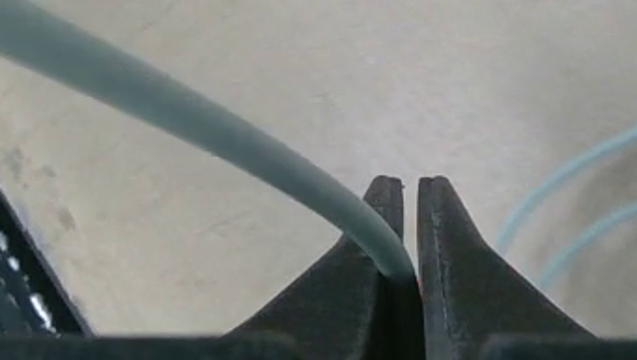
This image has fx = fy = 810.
The spot at column 484, row 86 is at a depth of 20.7 cm.
The spot at column 594, row 69 sits 19.0 cm from the camera.
The spot at column 195, row 83 lies at a distance from the spot at column 484, row 86 of about 10.0 cm.
The spot at column 479, row 0 lies at a distance from the spot at column 594, row 69 of about 3.6 cm.
Seen from the camera, of the spot at column 314, row 245 and the spot at column 94, row 278 the further one is the spot at column 94, row 278.
The camera's distance to the spot at column 195, row 83 comes out to 26.4 cm.
